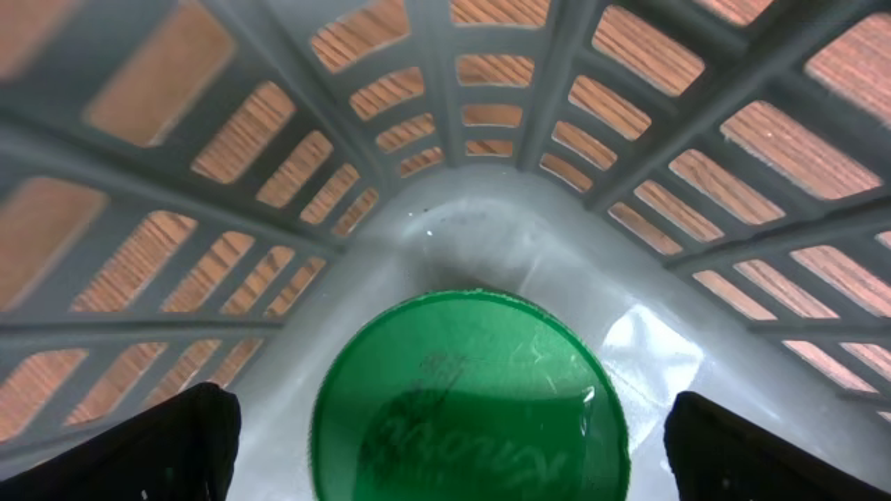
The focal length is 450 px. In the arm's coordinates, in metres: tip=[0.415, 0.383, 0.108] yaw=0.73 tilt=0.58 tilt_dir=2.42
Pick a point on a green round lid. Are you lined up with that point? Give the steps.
Green round lid: pixel (468, 411)
Where the gripper would land: (443, 411)
Gap right in the image ≈ 0.006 m
Gap up in the image ≈ 0.002 m
Image right, in the arm's axes = (cos(yaw), sin(yaw)) = (cos(0.73), sin(0.73)) = (0.745, 0.667)
Image up, in the arm's axes = (-sin(yaw), cos(yaw)) = (-0.667, 0.745)
Move = gap right · image right + gap up · image up = 0.006 · (0.745, 0.667) + 0.002 · (-0.667, 0.745) = (0.003, 0.005) m
Target = tip + move = (0.415, 0.383) + (0.003, 0.005) = (0.418, 0.388) m
Distance to move = √(0.003² + 0.005²) = 0.006 m
Lined up (within 0.02 m)? 0.006 < 0.02, so yes
